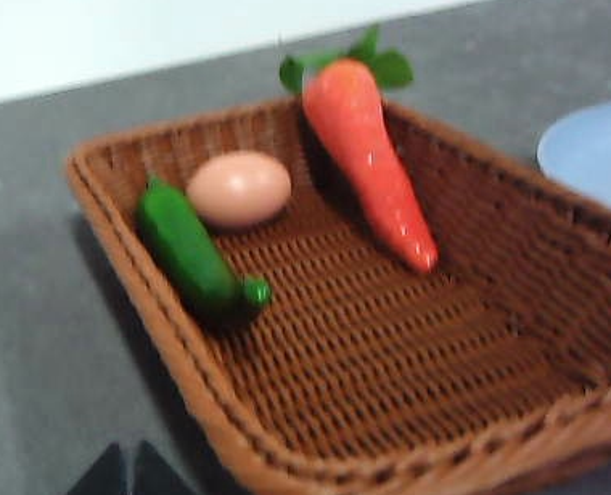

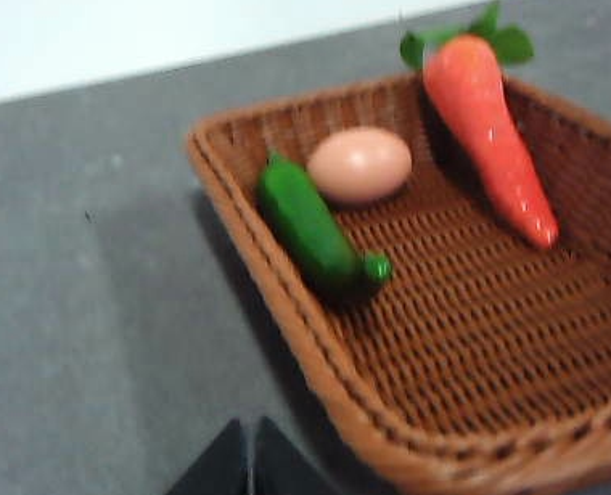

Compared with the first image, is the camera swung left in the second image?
Yes.

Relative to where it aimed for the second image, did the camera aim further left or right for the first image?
Right.

